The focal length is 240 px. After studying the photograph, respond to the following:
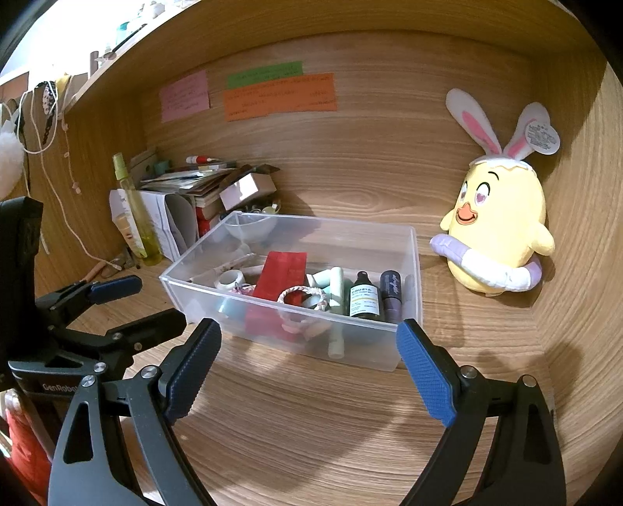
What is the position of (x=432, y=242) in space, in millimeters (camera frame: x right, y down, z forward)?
(165, -21, 286)

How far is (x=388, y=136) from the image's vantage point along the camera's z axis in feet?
1.042

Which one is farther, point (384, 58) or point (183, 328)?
point (384, 58)

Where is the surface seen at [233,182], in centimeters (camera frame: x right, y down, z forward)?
(-12.2, -12.4, 36.7)

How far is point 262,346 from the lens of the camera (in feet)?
0.796

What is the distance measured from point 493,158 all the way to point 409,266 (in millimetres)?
177

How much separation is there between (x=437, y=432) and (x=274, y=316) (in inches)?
7.09

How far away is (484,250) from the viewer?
0.210m

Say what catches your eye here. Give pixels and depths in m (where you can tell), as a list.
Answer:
- red card box (282, 272): 0.298 m
- purple tube (391, 290): 0.256 m
- woven white ring (304, 298)
- dark dropper bottle (365, 296): 0.229 m
- yellow chick plush (498, 222): 0.197 m
- clear plastic bin (416, 272)

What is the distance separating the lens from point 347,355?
20.4cm

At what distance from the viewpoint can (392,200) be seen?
374 mm

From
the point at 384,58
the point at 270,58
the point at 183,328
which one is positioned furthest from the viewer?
the point at 270,58

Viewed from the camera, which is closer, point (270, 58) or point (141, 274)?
point (270, 58)

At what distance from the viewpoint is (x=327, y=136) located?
35.0cm

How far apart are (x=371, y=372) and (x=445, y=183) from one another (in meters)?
0.303

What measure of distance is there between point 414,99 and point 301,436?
0.427m

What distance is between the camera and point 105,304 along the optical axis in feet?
0.997

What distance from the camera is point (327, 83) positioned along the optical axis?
297mm
